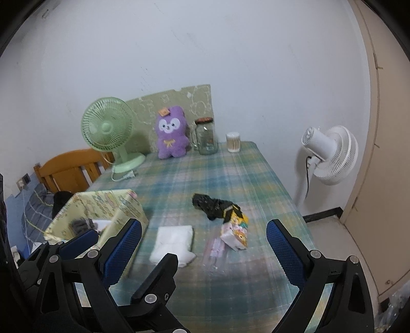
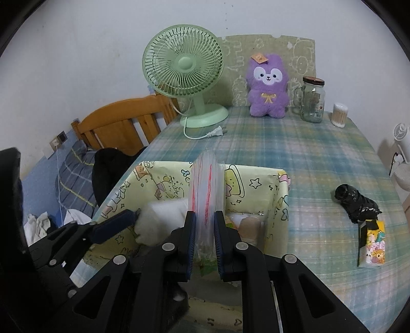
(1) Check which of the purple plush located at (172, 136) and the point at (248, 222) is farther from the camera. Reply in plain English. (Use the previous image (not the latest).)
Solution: In terms of distance to the camera, between the purple plush located at (172, 136) and the point at (248, 222) the larger belongs to the purple plush located at (172, 136).
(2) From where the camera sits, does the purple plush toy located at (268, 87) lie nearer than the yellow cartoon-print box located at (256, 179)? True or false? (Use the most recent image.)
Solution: false
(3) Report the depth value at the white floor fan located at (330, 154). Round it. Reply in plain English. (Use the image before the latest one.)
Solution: The z-distance from the camera to the white floor fan located at (330, 154) is 0.51 m.
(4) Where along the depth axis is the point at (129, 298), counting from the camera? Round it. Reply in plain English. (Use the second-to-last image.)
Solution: Looking through the camera, the point at (129, 298) is about 0.19 m away.
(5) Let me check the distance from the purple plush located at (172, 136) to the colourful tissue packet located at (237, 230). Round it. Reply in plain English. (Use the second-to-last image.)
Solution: The estimated distance from the colourful tissue packet located at (237, 230) to the purple plush located at (172, 136) is 0.48 m.
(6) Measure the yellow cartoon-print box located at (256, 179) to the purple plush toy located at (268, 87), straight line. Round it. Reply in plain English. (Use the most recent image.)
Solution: The yellow cartoon-print box located at (256, 179) and the purple plush toy located at (268, 87) sit about 0.37 m from each other.
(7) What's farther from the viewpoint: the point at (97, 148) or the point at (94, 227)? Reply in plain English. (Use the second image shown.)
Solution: Of the point at (97, 148) and the point at (94, 227), the one with the larger depth is the point at (97, 148).
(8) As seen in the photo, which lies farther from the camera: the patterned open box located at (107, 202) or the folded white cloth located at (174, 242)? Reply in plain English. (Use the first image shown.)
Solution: Of the two, the patterned open box located at (107, 202) and the folded white cloth located at (174, 242), the farther is the patterned open box.
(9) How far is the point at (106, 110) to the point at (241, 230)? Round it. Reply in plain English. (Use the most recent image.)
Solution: The real-world distance between the point at (106, 110) and the point at (241, 230) is approximately 0.91 m.
